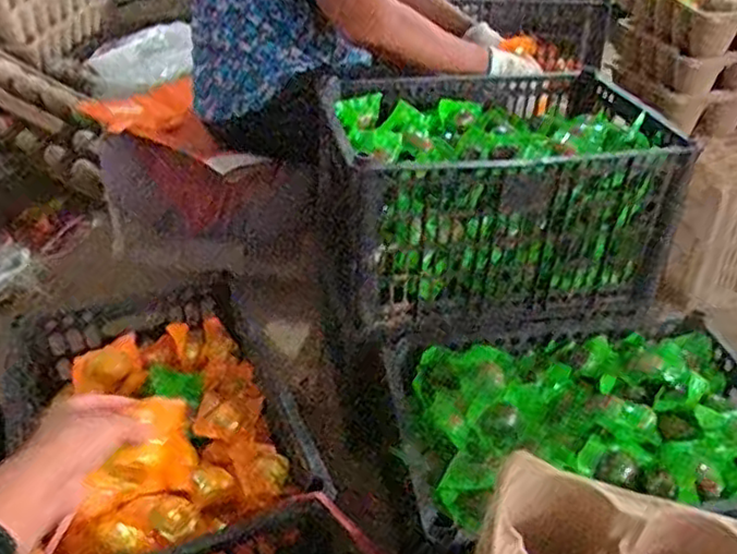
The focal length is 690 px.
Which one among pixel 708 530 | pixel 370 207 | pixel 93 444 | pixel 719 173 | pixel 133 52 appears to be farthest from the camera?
pixel 133 52

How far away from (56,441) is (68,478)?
0.086 ft

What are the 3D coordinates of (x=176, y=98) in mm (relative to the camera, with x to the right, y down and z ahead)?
(-400, -370, 1438)

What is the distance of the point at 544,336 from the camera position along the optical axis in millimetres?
912

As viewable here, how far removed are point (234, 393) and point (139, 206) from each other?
580 millimetres

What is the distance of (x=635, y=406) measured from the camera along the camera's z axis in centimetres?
80.2

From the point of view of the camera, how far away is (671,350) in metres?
0.89

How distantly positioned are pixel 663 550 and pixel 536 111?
71.3 cm

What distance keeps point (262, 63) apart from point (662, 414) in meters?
0.81

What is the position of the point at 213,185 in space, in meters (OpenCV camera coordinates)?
(-0.279, -0.164, 1.245)

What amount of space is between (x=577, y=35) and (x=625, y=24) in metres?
0.10

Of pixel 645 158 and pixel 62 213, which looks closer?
pixel 645 158

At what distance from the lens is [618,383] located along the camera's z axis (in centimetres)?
85.0

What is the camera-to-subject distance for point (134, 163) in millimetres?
1272

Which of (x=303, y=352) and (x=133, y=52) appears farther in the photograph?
(x=133, y=52)

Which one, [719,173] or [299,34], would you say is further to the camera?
[719,173]

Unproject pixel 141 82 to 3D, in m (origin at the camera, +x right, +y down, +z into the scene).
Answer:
(-0.513, -0.439, 1.563)

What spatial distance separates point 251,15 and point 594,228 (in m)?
0.64

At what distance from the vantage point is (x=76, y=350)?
3.033 ft

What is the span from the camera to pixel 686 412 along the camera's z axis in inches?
31.43

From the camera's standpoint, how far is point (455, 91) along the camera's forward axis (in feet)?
3.44

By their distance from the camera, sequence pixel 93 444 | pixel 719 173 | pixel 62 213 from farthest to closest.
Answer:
1. pixel 62 213
2. pixel 719 173
3. pixel 93 444

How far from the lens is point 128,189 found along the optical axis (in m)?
1.31
